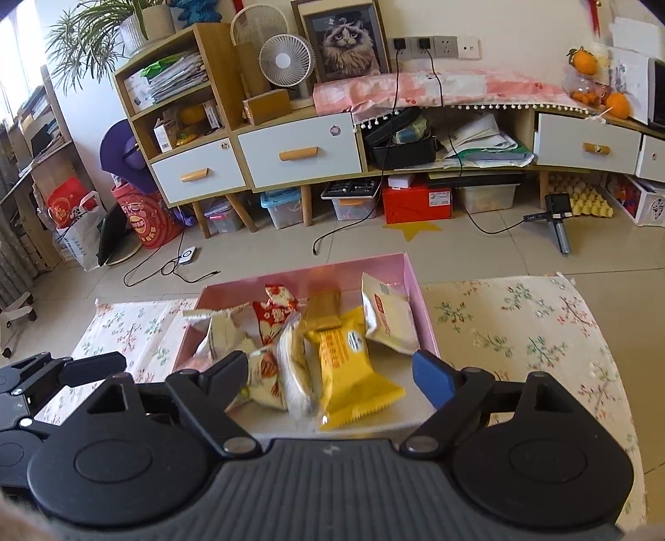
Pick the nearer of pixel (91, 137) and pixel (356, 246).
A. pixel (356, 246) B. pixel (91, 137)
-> A. pixel (356, 246)
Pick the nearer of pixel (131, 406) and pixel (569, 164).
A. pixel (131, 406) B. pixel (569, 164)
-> A. pixel (131, 406)
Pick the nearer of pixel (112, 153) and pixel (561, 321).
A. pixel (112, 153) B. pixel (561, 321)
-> B. pixel (561, 321)
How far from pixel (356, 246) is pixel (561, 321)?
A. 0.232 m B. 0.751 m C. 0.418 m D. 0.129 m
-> B. 0.751 m
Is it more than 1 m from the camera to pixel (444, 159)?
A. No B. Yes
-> A. No
